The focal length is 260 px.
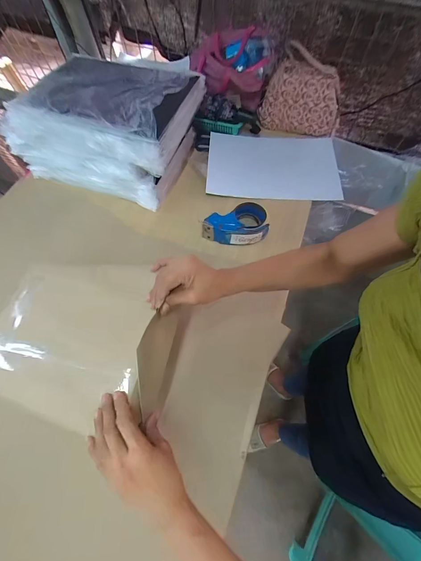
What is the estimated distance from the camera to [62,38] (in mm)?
888

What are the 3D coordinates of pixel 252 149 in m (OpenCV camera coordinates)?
(0.151, -0.470, 0.947)

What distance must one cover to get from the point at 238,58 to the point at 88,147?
1.860ft

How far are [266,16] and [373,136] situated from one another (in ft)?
1.853

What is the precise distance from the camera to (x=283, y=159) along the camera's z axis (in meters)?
0.990

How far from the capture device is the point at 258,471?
1.214m

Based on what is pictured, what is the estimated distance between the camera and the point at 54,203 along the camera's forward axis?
2.146ft

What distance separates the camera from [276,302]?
0.590m

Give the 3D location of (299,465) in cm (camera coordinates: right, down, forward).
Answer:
(41.0, 85.6, 122.5)

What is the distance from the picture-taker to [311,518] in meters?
1.157

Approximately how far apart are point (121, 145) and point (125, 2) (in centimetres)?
64.5

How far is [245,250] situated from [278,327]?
22.7 centimetres

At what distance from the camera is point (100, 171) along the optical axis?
0.703 m

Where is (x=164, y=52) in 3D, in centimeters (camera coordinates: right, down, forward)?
(-16.7, -82.6, 95.8)

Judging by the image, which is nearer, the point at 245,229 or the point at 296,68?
the point at 245,229

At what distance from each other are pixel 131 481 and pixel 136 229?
0.554 meters

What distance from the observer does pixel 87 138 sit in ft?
2.049

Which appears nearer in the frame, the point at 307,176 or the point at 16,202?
the point at 16,202

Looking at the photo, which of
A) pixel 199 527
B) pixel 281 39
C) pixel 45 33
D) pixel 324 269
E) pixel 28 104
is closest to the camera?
pixel 199 527

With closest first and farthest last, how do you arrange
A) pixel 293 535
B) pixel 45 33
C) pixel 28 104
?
1. pixel 28 104
2. pixel 45 33
3. pixel 293 535

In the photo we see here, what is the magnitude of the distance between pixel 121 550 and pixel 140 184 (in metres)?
0.773

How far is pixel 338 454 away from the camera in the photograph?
1.592 ft

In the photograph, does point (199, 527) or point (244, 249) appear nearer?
point (199, 527)
